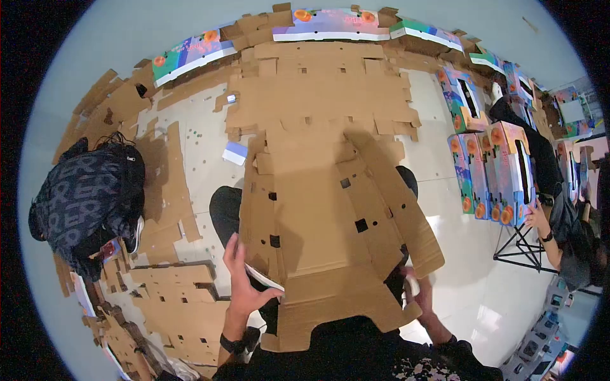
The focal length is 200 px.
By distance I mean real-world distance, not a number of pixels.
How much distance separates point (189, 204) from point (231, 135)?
36.7cm

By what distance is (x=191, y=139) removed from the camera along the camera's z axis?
76.2cm

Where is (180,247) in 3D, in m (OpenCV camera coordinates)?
(-0.646, 0.222, 0.754)

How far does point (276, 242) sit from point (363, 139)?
1.692 feet

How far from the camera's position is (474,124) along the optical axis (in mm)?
740

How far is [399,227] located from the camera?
1.606 feet

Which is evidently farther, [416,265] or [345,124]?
[345,124]

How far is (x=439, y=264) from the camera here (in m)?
0.350

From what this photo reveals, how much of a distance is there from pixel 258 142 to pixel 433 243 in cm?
62.7

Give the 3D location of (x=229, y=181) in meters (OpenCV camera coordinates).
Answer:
(-0.368, -0.086, 0.771)

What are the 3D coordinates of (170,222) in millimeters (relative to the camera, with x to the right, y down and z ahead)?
(-709, 104, 757)

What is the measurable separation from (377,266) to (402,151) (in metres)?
0.548

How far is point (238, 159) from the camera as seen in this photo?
2.499ft

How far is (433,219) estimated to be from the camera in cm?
90.0

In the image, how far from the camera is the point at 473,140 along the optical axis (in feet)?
2.153

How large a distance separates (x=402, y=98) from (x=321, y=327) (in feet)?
3.034

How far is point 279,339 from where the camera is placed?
287 millimetres

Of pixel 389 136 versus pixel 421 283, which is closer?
pixel 421 283

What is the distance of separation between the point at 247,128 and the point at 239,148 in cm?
9.3

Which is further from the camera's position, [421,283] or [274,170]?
[274,170]

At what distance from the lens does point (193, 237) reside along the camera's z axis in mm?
752
